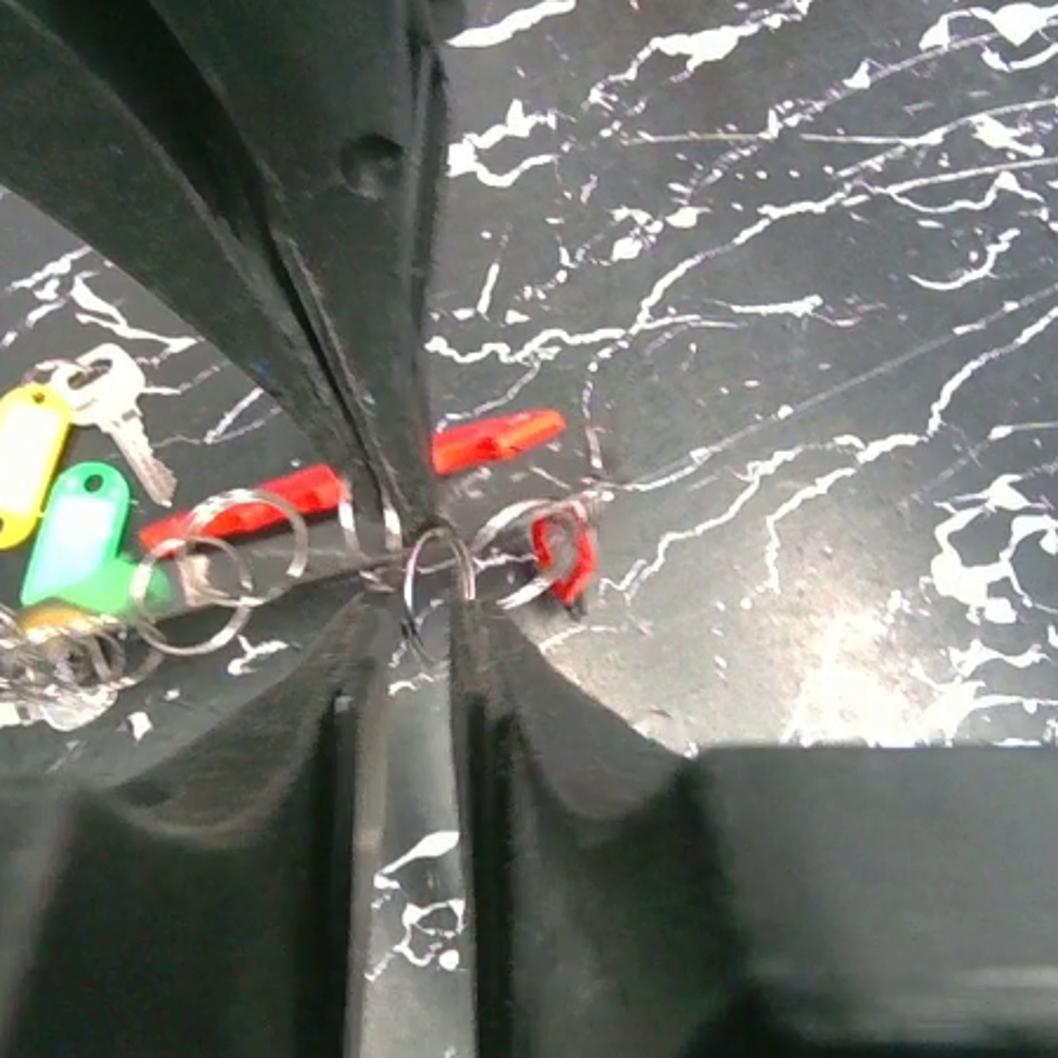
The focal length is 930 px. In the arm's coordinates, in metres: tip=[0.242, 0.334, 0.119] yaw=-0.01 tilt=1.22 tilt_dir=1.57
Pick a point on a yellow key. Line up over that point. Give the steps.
Yellow key: pixel (29, 422)
Going straight down, the gripper lands at: (409, 692)
Offset right in the image ~ -0.107 m
Offset up in the image ~ 0.076 m
Image right, in the arm's axes = (cos(yaw), sin(yaw)) = (cos(-0.01), sin(-0.01)) = (1.000, -0.010)
Image up, in the arm's axes = (-sin(yaw), cos(yaw)) = (0.010, 1.000)
Move = offset right * image right + offset up * image up = -0.107 * (1.000, -0.010) + 0.076 * (0.010, 1.000) = (-0.106, 0.077) m
Goal = tip + move = (0.242, 0.334) + (-0.106, 0.077) = (0.136, 0.411) m
Length of the move = sqrt((-0.106)**2 + 0.077**2) = 0.131 m
Already lined up (within 0.02 m)? 0.131 >= 0.02, so no
